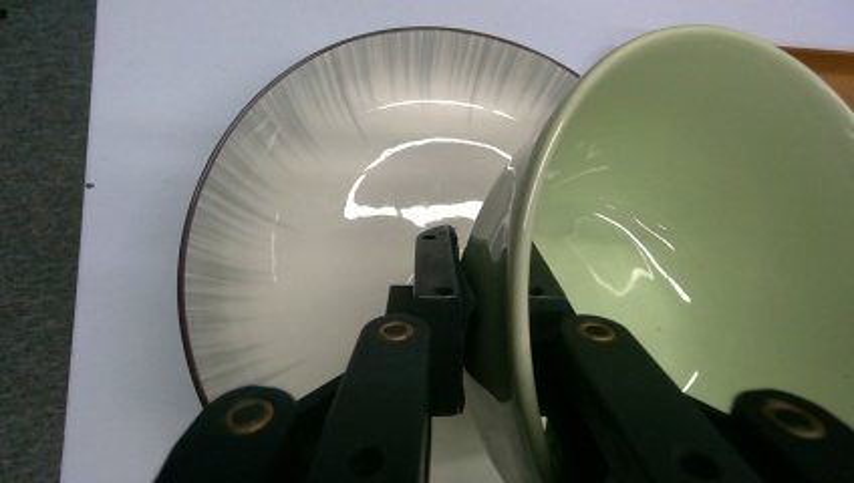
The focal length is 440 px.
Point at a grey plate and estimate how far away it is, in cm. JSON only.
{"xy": [333, 192], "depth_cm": 16.0}
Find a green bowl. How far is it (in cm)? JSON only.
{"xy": [707, 224], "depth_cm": 13.3}
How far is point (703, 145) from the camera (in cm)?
11.5
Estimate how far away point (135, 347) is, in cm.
13.9
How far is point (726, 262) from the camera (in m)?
0.132
